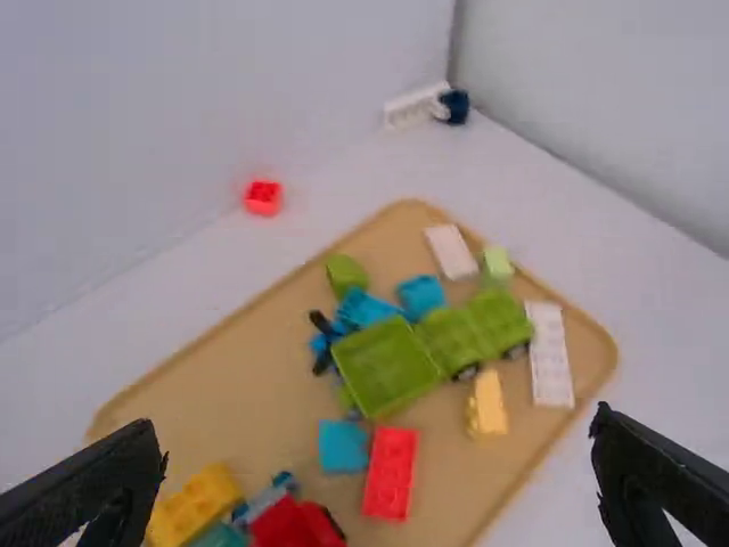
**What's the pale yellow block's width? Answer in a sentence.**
I'd say 27 millimetres.

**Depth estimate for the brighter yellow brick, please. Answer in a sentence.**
It's roughly 302 millimetres from the lens.

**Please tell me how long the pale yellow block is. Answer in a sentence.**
It comes to about 46 millimetres.

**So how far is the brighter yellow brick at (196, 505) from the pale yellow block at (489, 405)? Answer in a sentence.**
It comes to 218 millimetres.

